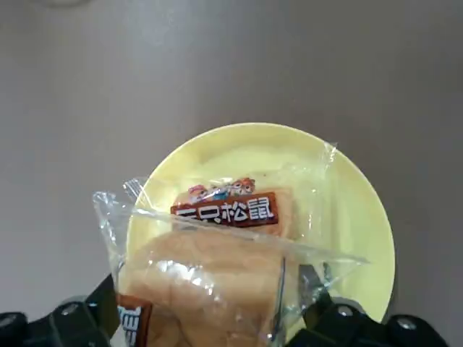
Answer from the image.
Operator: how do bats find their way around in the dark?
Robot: most bats use echolocation, making sounds and listening for the echoes.
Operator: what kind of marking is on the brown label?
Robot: white asian-style characters
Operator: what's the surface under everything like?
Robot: a plain, smooth grey surface
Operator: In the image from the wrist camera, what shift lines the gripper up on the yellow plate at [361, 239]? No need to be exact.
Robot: Right by 0.10 m, up by 0.00 m.
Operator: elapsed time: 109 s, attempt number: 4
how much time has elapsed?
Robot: 109 seconds have elapsed.
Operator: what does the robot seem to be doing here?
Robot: it seems to be picking up or placing a packaged bread roll at a plate.
